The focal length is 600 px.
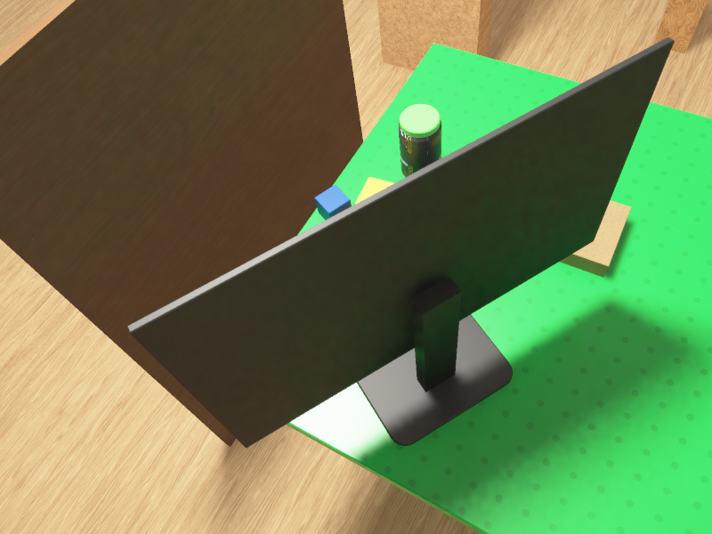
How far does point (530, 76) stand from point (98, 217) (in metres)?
0.90

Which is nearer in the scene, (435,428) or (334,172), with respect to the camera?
(435,428)

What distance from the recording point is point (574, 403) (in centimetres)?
91.3

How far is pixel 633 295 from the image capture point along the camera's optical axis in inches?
39.15

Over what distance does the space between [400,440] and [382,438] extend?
3.0 centimetres

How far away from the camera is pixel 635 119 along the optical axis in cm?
68.2

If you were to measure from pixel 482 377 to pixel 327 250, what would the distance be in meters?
0.48

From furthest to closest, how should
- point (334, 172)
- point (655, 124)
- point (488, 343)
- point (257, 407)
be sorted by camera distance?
1. point (334, 172)
2. point (655, 124)
3. point (488, 343)
4. point (257, 407)

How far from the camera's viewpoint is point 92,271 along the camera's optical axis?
104.3 centimetres

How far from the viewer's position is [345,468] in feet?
5.76

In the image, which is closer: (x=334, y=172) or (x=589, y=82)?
(x=589, y=82)

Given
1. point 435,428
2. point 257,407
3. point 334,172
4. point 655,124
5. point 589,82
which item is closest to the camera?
point 589,82

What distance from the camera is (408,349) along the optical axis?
84.2 cm

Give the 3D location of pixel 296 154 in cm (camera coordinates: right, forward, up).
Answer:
(-14.8, 150.6, 28.1)

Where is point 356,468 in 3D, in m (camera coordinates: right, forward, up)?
(0.001, 1.751, -0.584)

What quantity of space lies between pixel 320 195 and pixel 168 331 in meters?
0.63

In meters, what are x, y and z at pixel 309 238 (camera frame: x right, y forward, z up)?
(-0.041, 0.527, 0.025)

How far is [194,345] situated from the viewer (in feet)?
1.83

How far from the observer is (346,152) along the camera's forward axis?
1.75 meters

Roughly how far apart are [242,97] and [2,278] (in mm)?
1546

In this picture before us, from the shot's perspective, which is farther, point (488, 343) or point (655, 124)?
point (655, 124)

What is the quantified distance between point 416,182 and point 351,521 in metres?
1.38

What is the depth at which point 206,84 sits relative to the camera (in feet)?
3.66
